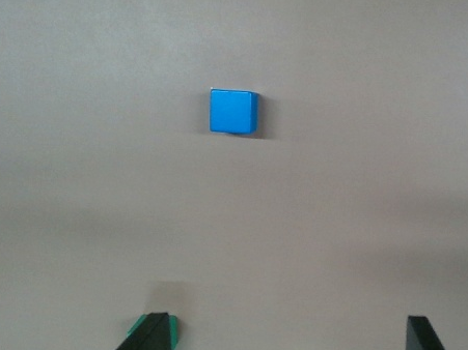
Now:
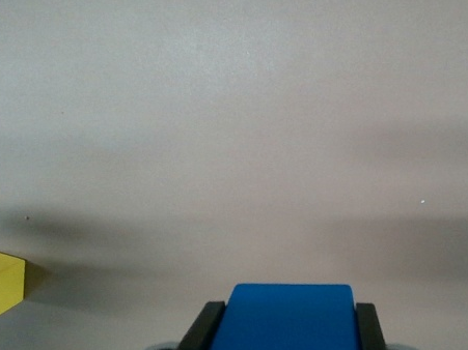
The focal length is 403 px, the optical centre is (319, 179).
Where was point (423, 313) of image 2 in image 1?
[208, 173]
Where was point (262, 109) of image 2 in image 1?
[102, 13]
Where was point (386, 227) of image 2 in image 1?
[184, 106]
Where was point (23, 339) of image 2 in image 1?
out of view
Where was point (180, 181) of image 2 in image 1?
[38, 60]
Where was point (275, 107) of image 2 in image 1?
[111, 13]
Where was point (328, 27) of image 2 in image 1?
out of view
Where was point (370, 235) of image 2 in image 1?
[173, 112]
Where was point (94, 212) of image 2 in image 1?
out of view
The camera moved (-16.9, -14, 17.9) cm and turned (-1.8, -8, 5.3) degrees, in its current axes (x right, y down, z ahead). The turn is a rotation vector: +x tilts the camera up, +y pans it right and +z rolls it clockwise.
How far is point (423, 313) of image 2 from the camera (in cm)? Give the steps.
Match in image 1: (208, 173)
Lens distortion: small
Without the rotation = (208, 173) rotated by (1.8, 8, -5.3) degrees = (266, 168)
Parallax in x = 266 - 423 = -157 px
Pixels from centre = 266 - 319 = -53 px
Depth = (focal length × move right - pixels from centre × move ahead) / parallax = (403 × (-16.9) - (-53) × 17.9) / (-157) = (-6810.7 - (-948.7)) / (-157) = -5862 / (-157) = 37.3 cm
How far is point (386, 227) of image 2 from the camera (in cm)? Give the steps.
Match in image 1: (184, 106)
Lens distortion: small
Without the rotation = (184, 106) rotated by (1.8, 8, -5.3) degrees = (237, 106)
Parallax in x = 237 - 386 = -149 px
Pixels from centre = 237 - 319 = -82 px
Depth = (focal length × move right - pixels from centre × move ahead) / parallax = (403 × (-16.9) - (-82) × 17.9) / (-149) = (-6810.7 - (-1467.8)) / (-149) = -5342.9 / (-149) = 35.9 cm
